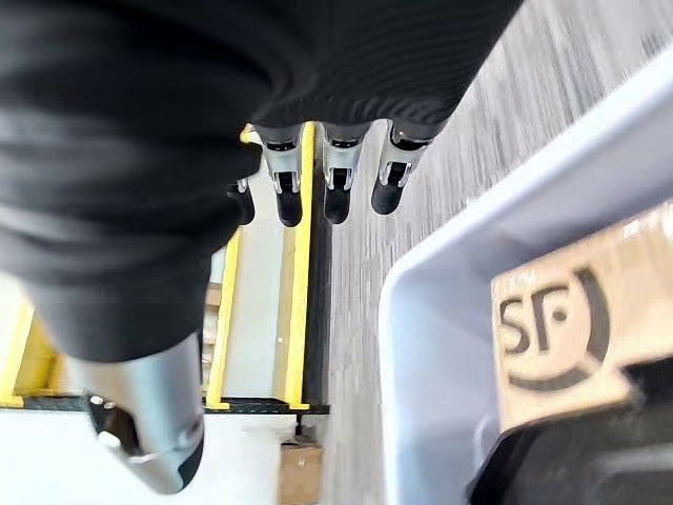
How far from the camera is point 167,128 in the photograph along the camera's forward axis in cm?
4.9

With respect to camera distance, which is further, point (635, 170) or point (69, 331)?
point (635, 170)

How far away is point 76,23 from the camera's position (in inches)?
1.56

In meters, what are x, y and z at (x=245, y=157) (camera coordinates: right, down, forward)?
(-0.014, -0.021, 0.063)

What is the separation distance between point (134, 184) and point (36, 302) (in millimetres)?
31

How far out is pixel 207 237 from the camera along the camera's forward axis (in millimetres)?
63

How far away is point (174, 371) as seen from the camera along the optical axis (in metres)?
0.073

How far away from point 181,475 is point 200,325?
43mm

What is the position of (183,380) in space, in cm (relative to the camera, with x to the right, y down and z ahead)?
(-3.1, 2.6, 7.6)

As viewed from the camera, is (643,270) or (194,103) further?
(643,270)

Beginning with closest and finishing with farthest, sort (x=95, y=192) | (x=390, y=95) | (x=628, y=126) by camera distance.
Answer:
(x=95, y=192)
(x=390, y=95)
(x=628, y=126)

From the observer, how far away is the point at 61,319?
0.199ft

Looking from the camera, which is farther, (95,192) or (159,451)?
(159,451)

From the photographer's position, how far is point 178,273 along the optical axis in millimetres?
62

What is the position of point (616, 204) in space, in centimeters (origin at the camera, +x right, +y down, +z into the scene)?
(16.6, -3.6, 18.6)

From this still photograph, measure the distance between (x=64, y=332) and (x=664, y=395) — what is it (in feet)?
0.759

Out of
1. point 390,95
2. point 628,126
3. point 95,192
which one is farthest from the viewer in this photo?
point 628,126

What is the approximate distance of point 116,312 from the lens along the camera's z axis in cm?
6.1

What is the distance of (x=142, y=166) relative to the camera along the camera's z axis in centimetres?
5.0

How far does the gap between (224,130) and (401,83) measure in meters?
0.043

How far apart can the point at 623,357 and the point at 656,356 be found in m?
0.013

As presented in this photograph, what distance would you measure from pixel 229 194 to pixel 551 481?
0.235 meters

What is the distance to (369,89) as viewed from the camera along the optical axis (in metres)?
0.076
